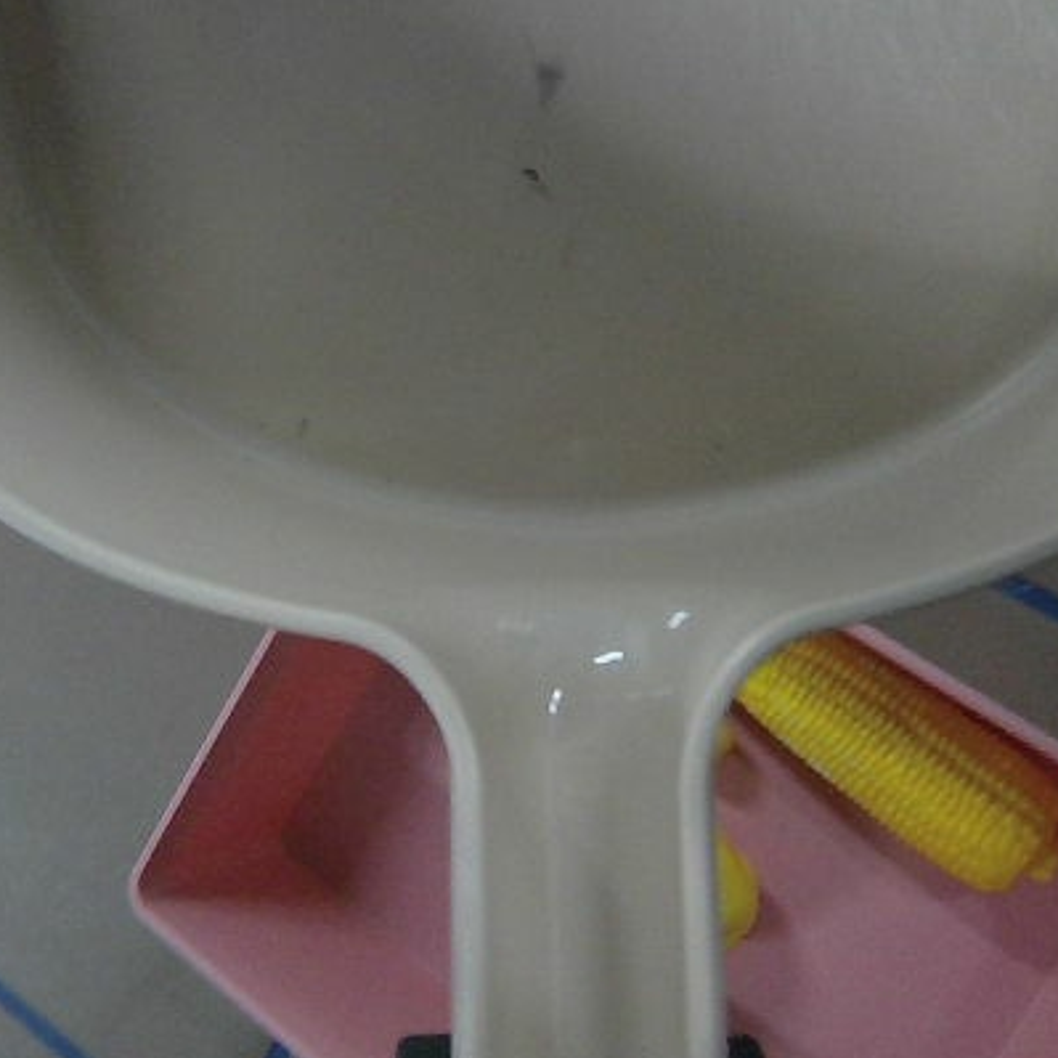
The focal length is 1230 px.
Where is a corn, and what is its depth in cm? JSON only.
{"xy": [937, 778], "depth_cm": 44.7}
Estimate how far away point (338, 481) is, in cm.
19.2
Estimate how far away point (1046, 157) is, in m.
0.188
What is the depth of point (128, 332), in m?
0.203
